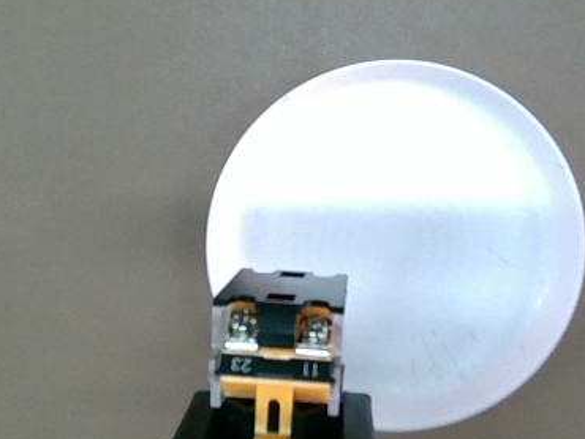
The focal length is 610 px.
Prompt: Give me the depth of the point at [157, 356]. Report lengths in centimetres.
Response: around 33.6 centimetres

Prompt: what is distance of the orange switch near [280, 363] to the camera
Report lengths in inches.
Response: around 5.4 inches

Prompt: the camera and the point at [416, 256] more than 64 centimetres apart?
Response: nope

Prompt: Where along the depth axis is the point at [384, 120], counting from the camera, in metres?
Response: around 0.295 metres

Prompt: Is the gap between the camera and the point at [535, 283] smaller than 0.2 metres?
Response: nope

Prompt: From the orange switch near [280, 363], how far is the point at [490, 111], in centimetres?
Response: around 19.5 centimetres

